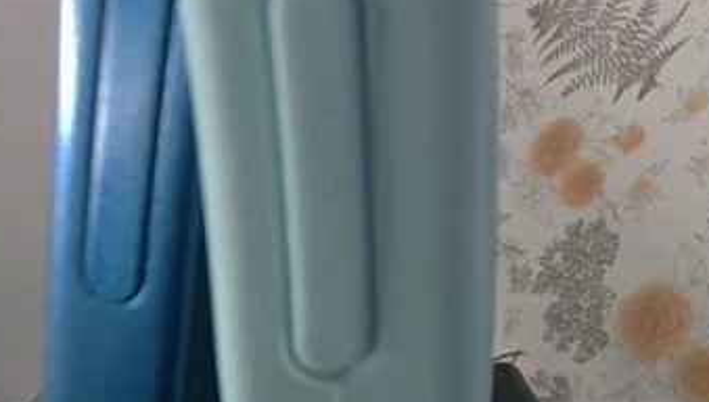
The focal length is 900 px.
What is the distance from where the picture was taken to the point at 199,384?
0.220ft

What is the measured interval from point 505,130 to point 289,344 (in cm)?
55.9

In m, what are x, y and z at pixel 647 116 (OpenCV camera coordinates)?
(0.170, -0.049, 0.507)

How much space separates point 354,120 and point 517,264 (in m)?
0.50

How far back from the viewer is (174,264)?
64mm

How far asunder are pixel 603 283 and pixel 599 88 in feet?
0.44

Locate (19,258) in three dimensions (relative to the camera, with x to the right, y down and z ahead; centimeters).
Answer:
(-30.3, 5.0, 85.5)

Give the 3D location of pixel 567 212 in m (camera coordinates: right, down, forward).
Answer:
(0.125, 0.006, 0.521)

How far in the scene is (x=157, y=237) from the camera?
0.209 feet

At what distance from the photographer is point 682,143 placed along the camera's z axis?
0.48 meters

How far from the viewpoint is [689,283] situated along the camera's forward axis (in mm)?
436

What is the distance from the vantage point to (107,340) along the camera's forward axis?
6.6cm

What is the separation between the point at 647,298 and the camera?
453 millimetres

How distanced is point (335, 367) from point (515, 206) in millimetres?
517

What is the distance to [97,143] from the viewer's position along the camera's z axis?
0.06m

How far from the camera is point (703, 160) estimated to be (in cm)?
46.2
